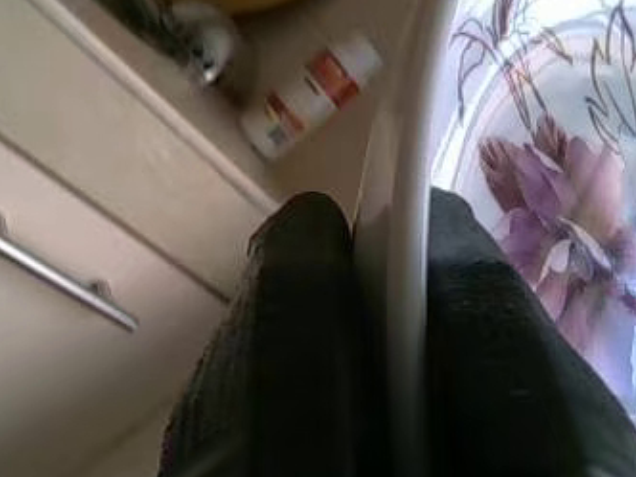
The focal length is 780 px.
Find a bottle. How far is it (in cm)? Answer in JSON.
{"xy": [292, 110], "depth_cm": 68.8}
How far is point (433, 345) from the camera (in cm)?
6.5
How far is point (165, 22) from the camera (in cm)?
77.8
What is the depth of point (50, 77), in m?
0.436
